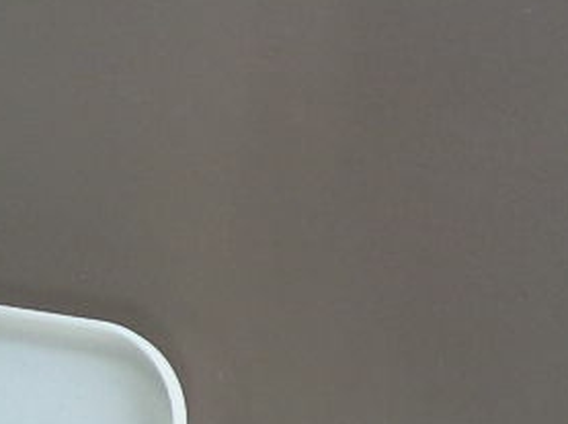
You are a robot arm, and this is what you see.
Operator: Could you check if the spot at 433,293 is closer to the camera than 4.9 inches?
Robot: No
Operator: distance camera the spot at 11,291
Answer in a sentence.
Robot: The depth of the spot at 11,291 is 13.8 inches.
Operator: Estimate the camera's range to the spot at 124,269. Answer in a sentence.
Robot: Relative to the camera, the spot at 124,269 sits at a depth of 13.3 inches.
